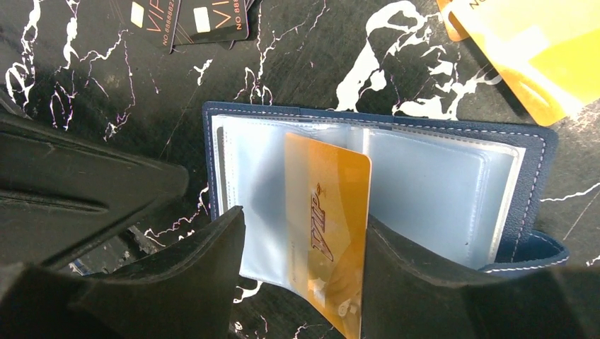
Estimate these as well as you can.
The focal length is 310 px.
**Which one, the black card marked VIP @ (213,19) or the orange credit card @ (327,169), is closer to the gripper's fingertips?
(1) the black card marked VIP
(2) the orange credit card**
2

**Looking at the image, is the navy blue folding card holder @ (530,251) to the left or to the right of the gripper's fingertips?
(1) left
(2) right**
2

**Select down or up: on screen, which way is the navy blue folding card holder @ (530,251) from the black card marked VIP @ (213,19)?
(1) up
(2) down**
2

